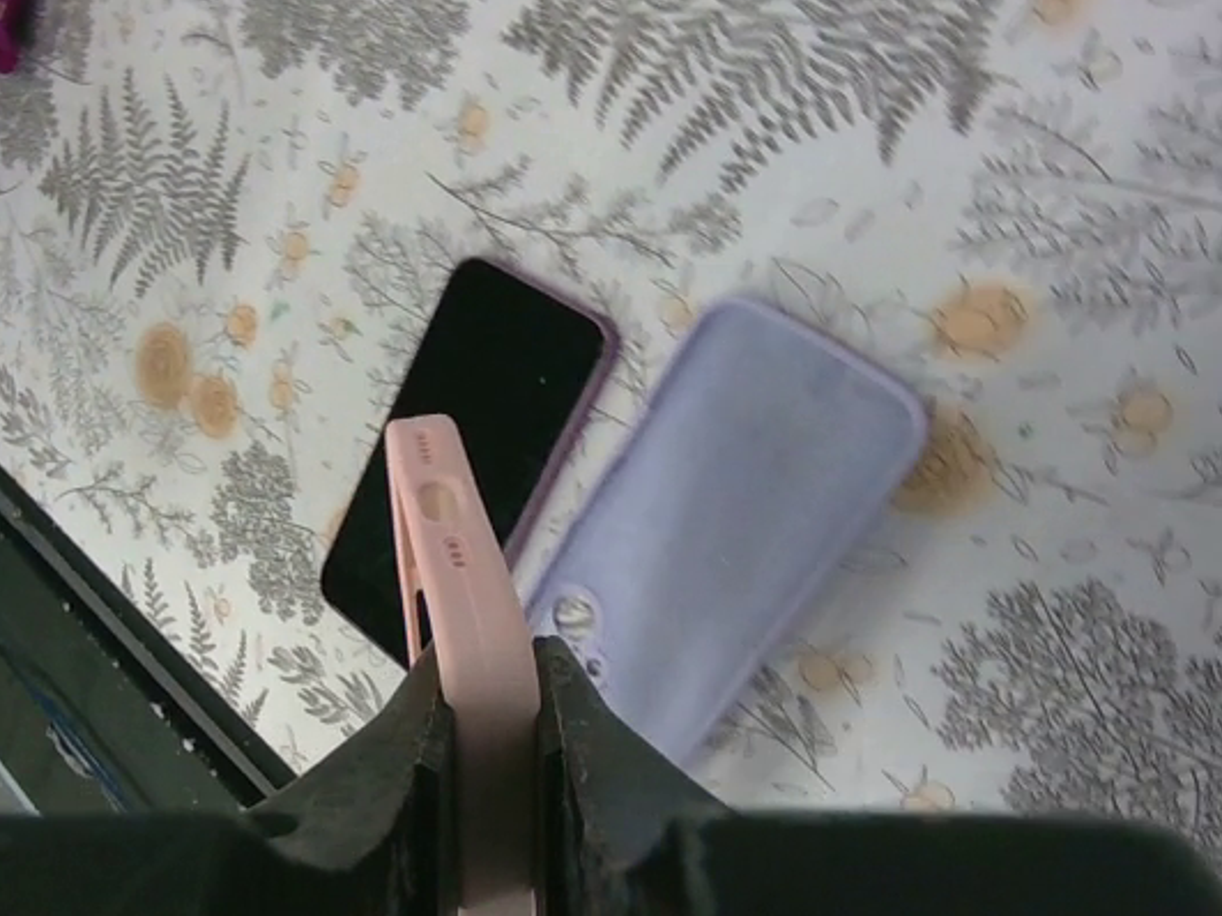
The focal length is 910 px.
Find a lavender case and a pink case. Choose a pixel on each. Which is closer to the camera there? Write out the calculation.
Lavender case: pixel (774, 443), depth ≈ 26.6 cm
Pink case: pixel (452, 558), depth ≈ 13.3 cm
Compare the depths: 13.3 < 26.6
Answer: pink case
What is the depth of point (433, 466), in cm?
15.4
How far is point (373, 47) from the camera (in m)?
0.34
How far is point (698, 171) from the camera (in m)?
0.28
